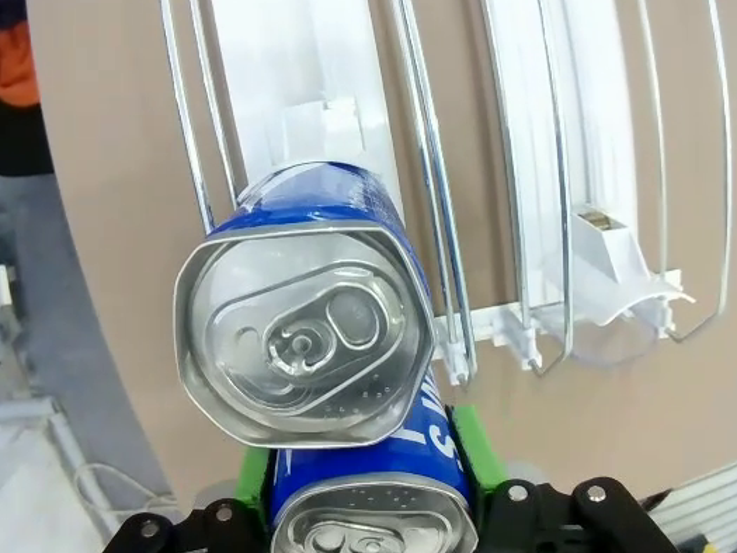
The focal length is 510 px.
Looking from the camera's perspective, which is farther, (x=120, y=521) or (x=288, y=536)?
(x=120, y=521)

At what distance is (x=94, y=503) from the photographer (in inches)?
52.82

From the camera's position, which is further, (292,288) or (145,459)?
(145,459)

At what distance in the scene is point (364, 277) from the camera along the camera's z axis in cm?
8.7

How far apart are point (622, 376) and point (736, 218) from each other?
0.117m

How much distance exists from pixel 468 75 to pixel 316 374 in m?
0.170

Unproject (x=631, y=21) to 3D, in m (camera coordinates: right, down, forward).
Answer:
(0.129, -0.126, 0.205)

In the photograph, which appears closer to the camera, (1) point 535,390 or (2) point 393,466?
(2) point 393,466

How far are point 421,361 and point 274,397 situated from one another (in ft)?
0.092

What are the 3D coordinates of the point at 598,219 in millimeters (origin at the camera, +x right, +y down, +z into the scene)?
(105, -27, 214)

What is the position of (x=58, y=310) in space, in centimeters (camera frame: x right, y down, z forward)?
(-83.5, 8.5, 119.1)

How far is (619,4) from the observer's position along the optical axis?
7.98 inches

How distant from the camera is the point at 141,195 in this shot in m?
0.223

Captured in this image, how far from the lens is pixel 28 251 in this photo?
1138 millimetres

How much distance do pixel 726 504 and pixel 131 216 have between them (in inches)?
28.90

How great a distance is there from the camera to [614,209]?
0.228 meters

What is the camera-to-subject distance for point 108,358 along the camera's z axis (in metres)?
1.238

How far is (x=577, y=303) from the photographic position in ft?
0.770

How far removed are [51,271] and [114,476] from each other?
66.2cm

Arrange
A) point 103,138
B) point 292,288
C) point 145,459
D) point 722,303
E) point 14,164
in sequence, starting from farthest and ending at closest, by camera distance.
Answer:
1. point 145,459
2. point 14,164
3. point 722,303
4. point 103,138
5. point 292,288

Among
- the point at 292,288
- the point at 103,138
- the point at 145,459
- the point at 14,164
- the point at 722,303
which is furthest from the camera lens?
the point at 145,459

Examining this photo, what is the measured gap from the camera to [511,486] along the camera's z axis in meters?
0.102

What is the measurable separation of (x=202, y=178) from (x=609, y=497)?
203 mm
